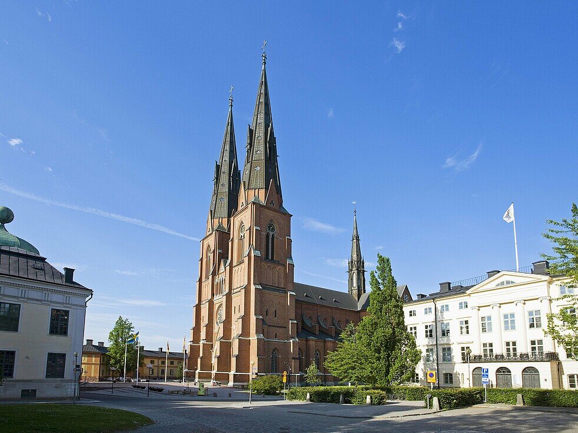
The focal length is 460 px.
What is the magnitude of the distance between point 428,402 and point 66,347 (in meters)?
28.3

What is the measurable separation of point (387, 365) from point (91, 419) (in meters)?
27.0

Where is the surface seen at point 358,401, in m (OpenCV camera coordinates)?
(5.16, 13.70, 34.15)

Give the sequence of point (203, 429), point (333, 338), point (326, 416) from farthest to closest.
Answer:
point (333, 338)
point (326, 416)
point (203, 429)

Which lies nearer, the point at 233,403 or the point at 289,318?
the point at 233,403

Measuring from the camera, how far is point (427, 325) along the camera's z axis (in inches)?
2109

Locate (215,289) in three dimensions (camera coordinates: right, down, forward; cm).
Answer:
(-1169, 1150, 7281)

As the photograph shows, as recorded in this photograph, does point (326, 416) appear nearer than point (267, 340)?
Yes

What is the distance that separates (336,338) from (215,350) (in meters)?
23.7

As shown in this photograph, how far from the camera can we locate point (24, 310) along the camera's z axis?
35.7 metres

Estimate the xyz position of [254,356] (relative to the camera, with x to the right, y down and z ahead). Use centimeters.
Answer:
(-455, 1825, 6000)

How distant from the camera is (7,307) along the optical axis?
1372 inches

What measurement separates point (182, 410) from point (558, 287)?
1341 inches

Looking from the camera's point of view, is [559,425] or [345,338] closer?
[559,425]

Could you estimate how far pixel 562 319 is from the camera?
1115 inches

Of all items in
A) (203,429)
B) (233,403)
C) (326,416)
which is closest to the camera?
(203,429)

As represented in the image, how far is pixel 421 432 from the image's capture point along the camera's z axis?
62.0ft

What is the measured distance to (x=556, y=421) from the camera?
911 inches

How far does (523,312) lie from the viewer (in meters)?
43.7

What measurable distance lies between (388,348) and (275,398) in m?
11.5

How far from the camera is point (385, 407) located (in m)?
31.2

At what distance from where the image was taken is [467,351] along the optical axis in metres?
43.4

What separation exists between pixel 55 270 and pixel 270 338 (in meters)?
31.2
